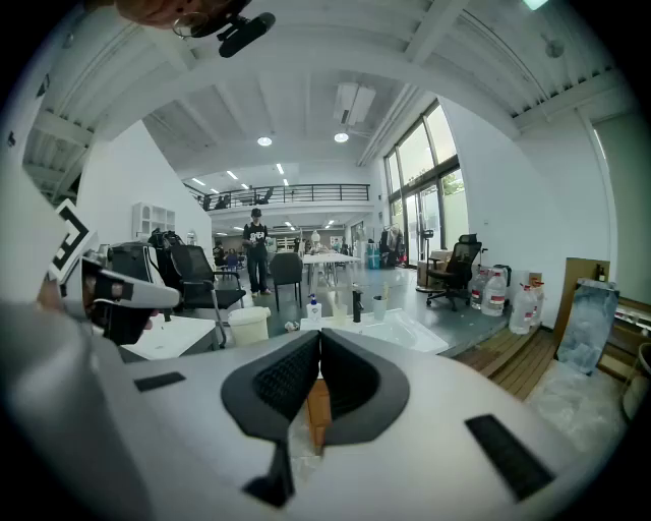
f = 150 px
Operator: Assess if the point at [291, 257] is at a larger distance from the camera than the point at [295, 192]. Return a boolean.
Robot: false
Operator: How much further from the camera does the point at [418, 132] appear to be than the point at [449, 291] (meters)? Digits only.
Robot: 1.40
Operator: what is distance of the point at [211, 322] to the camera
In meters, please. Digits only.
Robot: 0.75
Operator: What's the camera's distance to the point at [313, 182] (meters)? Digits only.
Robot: 6.21
